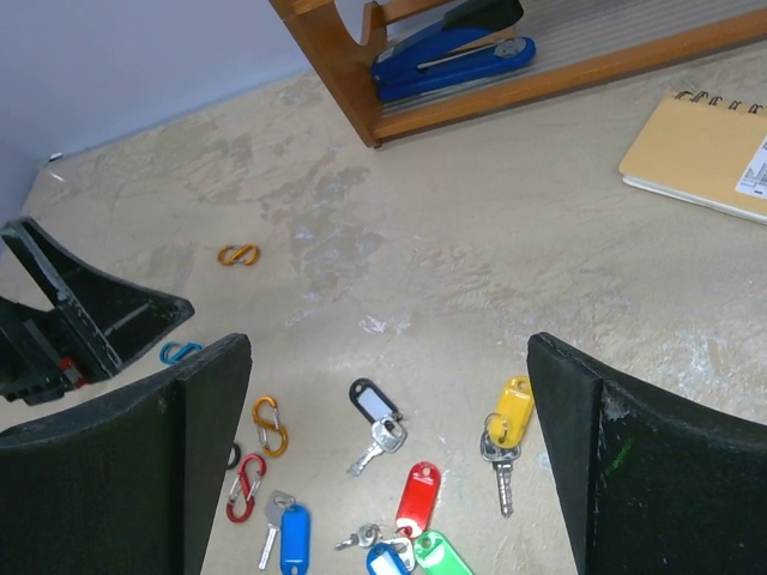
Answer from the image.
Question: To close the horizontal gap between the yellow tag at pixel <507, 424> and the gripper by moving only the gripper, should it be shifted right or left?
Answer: Right

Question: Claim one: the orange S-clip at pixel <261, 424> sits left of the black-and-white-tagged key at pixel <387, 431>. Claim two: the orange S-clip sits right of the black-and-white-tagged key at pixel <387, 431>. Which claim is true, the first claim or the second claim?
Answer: The first claim

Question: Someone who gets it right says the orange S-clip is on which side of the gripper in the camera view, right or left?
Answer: Left

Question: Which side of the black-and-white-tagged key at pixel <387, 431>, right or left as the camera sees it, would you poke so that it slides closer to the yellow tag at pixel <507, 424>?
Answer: Left

